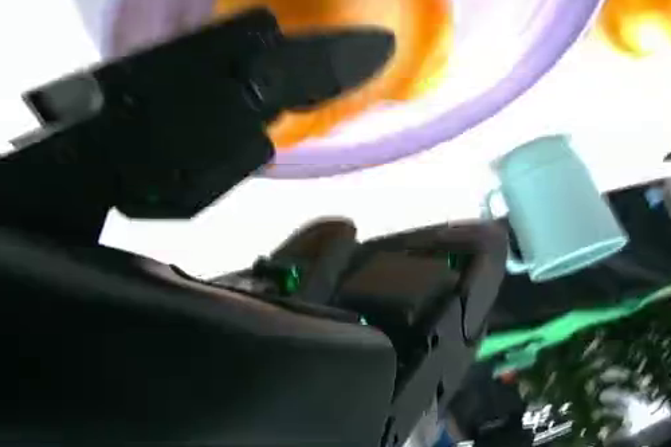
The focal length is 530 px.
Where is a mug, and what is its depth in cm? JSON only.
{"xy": [568, 230], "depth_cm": 39.6}
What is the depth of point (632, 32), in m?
0.268
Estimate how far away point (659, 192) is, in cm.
102.0
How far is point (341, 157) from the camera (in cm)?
28.9
